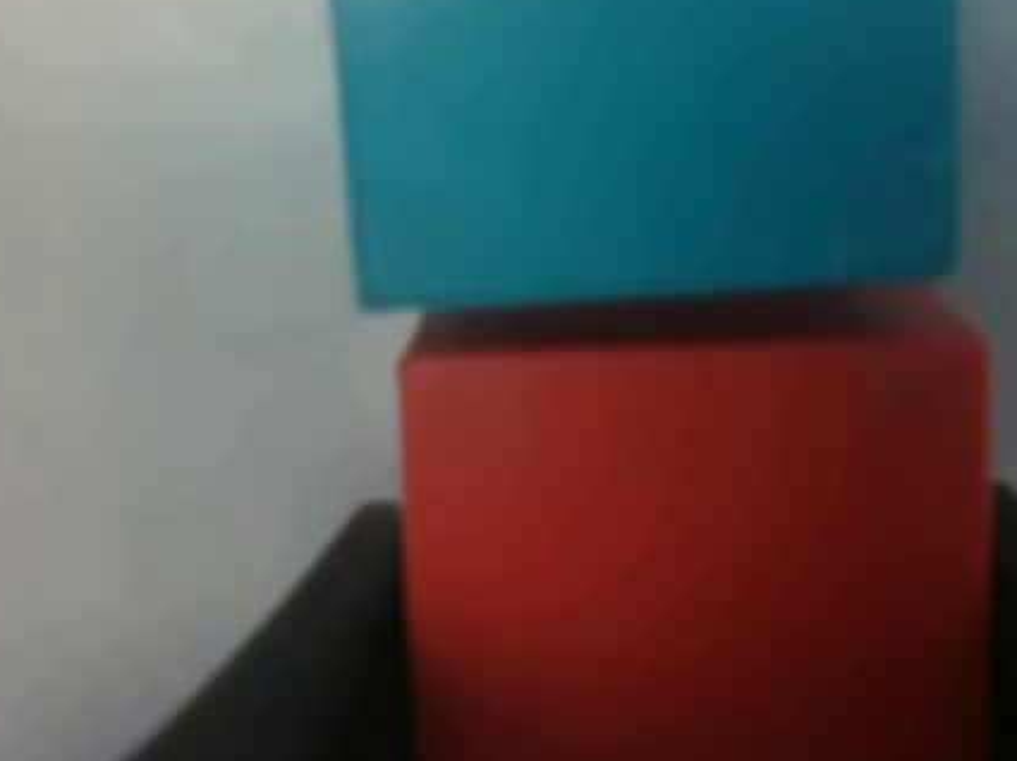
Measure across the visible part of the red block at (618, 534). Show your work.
Physical span ≈ 4.1 cm
Opposite edges: (403, 538), (991, 529)
Span in the image = √((991 - 403)² + (538 - 529)²) = 588 px
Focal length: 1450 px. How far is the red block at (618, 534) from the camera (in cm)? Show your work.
Depth = focal length · physical span / span in the image = 1450 · 4.1 / 588 = 10.1 cm
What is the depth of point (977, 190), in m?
0.132
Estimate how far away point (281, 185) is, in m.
0.129
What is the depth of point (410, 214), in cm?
9.1
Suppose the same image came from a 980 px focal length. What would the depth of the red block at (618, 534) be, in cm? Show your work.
Depth = focal length · physical span / span in the image = 980 · 4.1 / 588 = 6.8 cm
